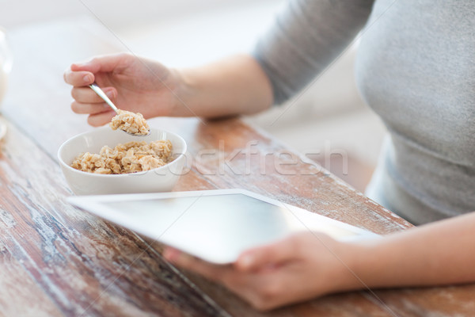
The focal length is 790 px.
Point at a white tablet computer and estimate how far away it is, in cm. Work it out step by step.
Pixel: (213, 220)
Endpoints: (68, 199), (377, 234)
Apparent size = √((377 − 68)² + (234 − 199)²) = 311 px
Real size ≈ 28.3 cm
Distance from the camera = focal length × real size / apparent size = 790 × 28.3 / 311 = 71.9 cm
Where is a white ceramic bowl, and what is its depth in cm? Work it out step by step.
Pixel: (119, 181)
Endpoints: (59, 162), (183, 165)
Apparent size = √((183 − 59)² + (165 − 162)²) = 124 px
Real size ≈ 12.4 cm
Distance from the camera = focal length × real size / apparent size = 790 × 12.4 / 124 = 79.0 cm
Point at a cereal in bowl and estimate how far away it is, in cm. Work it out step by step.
Pixel: (126, 158)
Endpoints: (71, 166), (171, 151)
Apparent size = √((171 − 71)² + (166 − 151)²) = 101 px
Real size ≈ 10.3 cm
Distance from the camera = focal length × real size / apparent size = 790 × 10.3 / 101 = 80.6 cm
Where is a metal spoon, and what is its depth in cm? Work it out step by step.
Pixel: (112, 105)
Endpoints: (91, 84), (141, 135)
Apparent size = √((141 − 91)² + (135 − 84)²) = 71 px
Real size ≈ 8.1 cm
Distance from the camera = focal length × real size / apparent size = 790 × 8.1 / 71 = 90.1 cm
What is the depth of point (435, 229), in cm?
71.7
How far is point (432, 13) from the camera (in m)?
0.910
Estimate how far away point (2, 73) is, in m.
1.026
